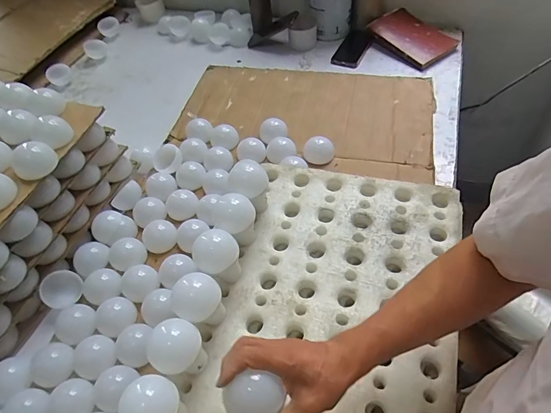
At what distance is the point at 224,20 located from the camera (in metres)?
1.216

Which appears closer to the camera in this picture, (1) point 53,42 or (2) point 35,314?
(2) point 35,314

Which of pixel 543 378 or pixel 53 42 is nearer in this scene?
pixel 543 378

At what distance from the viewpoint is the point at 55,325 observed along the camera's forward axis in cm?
64.5

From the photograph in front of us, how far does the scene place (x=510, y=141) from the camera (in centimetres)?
127.6

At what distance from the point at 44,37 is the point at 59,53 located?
0.261 ft

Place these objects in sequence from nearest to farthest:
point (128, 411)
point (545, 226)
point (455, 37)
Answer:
point (545, 226), point (128, 411), point (455, 37)

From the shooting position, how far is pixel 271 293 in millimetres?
591

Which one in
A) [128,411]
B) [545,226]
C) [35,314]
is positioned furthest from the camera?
[35,314]

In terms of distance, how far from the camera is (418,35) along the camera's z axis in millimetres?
1045

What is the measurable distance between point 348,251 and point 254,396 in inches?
11.59

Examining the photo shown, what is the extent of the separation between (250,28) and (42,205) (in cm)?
81.8

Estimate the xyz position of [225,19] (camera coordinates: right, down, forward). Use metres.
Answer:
(-0.158, -0.585, 1.215)

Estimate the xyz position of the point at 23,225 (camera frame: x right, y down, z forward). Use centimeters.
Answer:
(-40.3, 3.0, 62.0)

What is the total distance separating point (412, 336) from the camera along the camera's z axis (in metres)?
0.408

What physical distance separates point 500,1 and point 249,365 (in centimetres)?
114.6

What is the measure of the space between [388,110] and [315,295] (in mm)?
546

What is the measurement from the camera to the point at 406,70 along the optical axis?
100.9cm

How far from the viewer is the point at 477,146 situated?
135.2 centimetres

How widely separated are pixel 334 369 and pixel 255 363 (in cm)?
7.9

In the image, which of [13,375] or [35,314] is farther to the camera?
[35,314]

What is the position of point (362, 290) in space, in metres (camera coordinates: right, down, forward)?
(0.129, 0.125, 0.579)

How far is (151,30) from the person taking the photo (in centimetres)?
123.9
